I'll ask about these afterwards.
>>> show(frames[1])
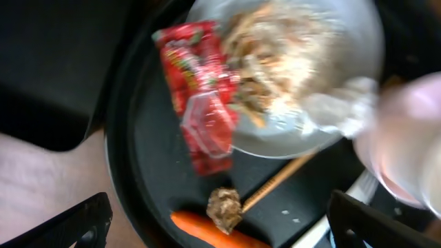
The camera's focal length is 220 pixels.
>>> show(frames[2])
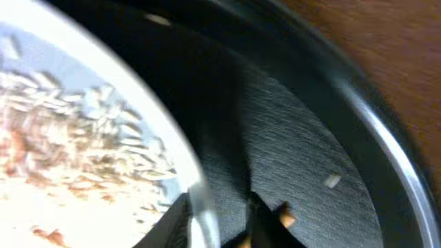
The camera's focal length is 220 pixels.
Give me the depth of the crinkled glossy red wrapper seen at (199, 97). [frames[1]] 17.8 centimeters
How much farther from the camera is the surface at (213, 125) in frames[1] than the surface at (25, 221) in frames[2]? 9.8 centimeters
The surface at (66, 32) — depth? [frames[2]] 7.4 centimeters
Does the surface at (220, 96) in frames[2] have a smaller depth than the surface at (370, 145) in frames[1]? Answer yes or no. yes
